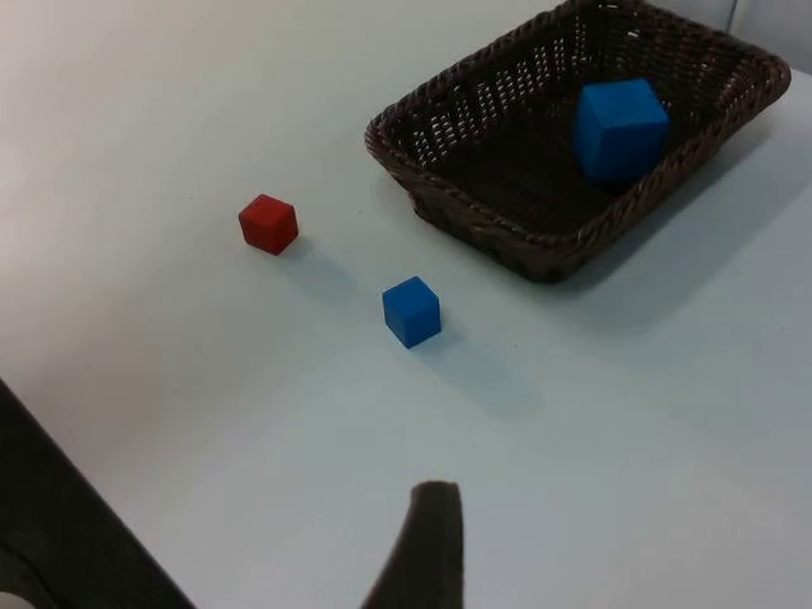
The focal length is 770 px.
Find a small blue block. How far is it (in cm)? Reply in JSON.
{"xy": [410, 303], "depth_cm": 48.7}
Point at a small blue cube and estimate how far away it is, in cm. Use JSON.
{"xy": [622, 123], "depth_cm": 54.1}
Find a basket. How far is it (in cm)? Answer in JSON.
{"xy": [477, 146], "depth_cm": 61.7}
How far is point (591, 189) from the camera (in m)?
0.583
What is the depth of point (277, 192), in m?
0.611
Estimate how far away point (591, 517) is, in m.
0.420
